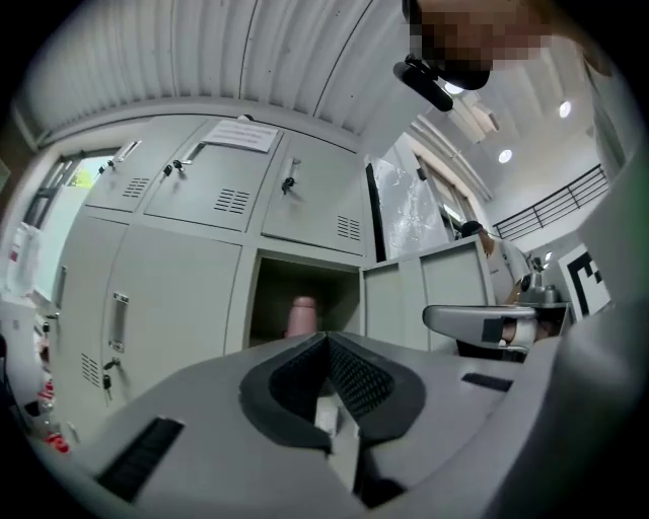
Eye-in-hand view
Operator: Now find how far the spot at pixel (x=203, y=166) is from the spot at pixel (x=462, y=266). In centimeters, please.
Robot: 60.9 cm.
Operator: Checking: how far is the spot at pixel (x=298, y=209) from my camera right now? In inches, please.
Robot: 13.9 in.
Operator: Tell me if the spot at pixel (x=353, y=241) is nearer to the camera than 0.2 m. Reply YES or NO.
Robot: NO.
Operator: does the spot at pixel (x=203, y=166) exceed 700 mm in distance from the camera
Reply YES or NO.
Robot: NO.
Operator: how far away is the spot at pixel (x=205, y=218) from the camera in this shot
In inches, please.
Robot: 10.6 in.
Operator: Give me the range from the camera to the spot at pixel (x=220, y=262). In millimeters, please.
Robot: 257 mm.
